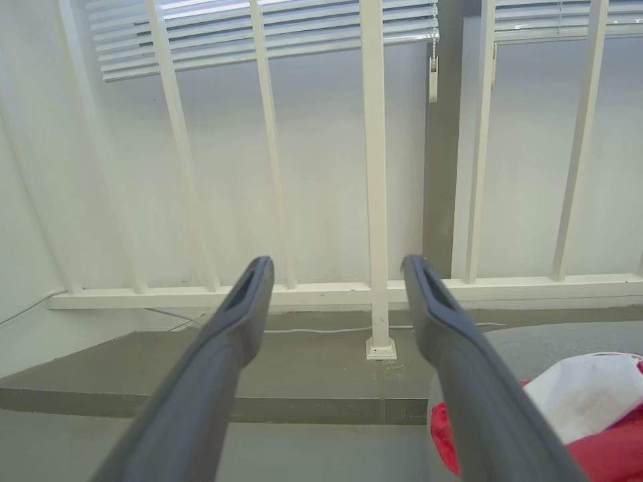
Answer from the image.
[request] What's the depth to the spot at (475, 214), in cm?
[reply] around 67.3 cm
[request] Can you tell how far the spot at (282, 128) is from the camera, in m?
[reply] around 0.892 m
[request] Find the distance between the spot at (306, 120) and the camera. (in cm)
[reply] around 88.1 cm
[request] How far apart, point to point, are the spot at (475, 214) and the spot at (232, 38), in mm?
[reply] around 625 mm
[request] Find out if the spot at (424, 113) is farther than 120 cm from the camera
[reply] no
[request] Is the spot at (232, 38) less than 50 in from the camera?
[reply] yes
